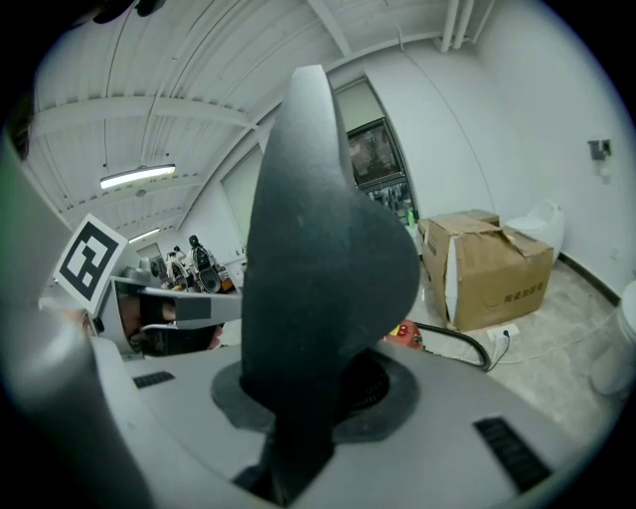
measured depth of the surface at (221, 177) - 2.7 m
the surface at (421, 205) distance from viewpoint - 1.4 m
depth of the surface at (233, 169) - 2.6 m
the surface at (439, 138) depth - 1.1 m
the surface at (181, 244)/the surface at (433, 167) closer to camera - The surface at (433, 167)
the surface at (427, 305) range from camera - 1.0 m
